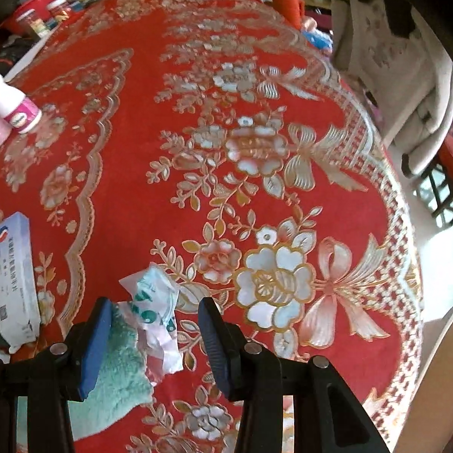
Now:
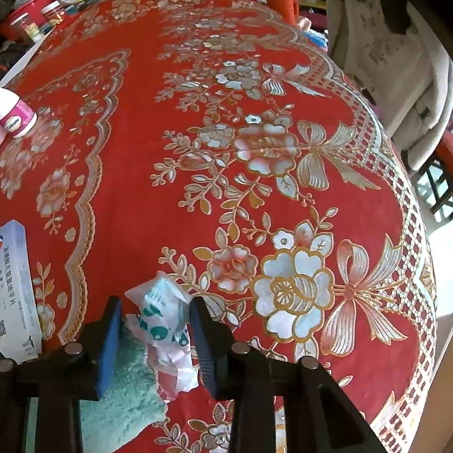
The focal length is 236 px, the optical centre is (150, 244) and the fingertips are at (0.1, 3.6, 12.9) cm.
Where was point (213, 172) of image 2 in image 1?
[204, 171]
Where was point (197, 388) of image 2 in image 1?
[182, 371]
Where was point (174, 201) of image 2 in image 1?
[166, 198]
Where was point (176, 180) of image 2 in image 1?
[169, 178]
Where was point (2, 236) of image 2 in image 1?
[7, 226]
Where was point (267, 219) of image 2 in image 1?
[252, 216]
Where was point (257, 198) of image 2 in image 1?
[244, 196]
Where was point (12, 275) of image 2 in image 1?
[15, 263]
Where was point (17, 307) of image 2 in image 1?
[19, 293]
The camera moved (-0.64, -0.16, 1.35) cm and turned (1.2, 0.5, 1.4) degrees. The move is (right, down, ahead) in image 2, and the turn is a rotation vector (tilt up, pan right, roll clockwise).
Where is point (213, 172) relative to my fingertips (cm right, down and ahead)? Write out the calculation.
Match in image 1: (204, 171)
Lens distortion: too large to triangulate
Depth: about 15.2 cm
Right of the camera: about 4.3 cm
Down from the camera: about -5.0 cm
From the fingertips = (right, down, depth) - fingertips = (4.3, -5.0, 15.2) - (0.1, 3.6, 12.9) = (4.2, -8.6, 2.3) cm
Is that point where the fingertips would close? no
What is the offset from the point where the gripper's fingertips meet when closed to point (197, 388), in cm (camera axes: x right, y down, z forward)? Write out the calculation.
Match in image 1: (182, 371)
Lens distortion: too large to triangulate
Depth: about 11.2 cm
Right of the camera: about 2.6 cm
Down from the camera: about 8.0 cm
From the fingertips = (right, down, depth) - fingertips = (2.6, 8.0, 11.2) - (0.1, 3.6, 12.9) = (2.5, 4.4, -1.7) cm
Is that point where the fingertips would close? no
